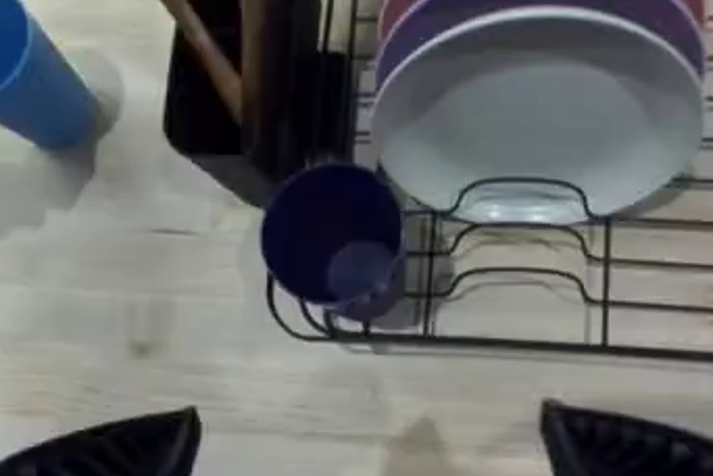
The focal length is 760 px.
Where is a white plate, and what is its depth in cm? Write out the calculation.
Position in the image: (547, 92)
Edge pixels: (374, 114), (701, 114)
Apparent size = 701 - 374 = 327 px
Actual size ~ 17.0 cm
Depth = focal length * actual size / apparent size = 760 * 17.0 / 327 = 39.5 cm
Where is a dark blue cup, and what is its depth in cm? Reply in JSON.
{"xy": [334, 255], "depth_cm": 49.0}
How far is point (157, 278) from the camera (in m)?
0.530
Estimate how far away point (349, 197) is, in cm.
42.5
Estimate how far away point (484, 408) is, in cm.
48.8
